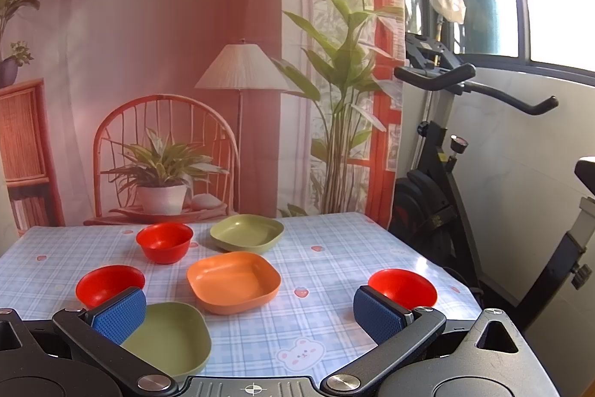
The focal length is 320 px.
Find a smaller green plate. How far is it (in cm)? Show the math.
Location: (246, 232)
Edges: (210, 230), (280, 236)
Size in pixels = √((280 - 210)² + (236 - 230)²) = 70 px
Actual size ≈ 15.9 cm
Distance = focal length × actual size / size in pixels = 320 × 15.9 / 70 = 72.7 cm
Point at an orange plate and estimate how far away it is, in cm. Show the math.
Location: (232, 282)
Edges: (194, 293), (275, 270)
Size in pixels = √((275 - 194)² + (293 - 270)²) = 84 px
Actual size ≈ 14.9 cm
Distance = focal length × actual size / size in pixels = 320 × 14.9 / 84 = 56.8 cm
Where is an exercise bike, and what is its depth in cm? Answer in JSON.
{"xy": [430, 216], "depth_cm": 93.6}
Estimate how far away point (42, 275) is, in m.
0.571
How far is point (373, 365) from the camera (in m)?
0.062
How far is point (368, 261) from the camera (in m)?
0.639
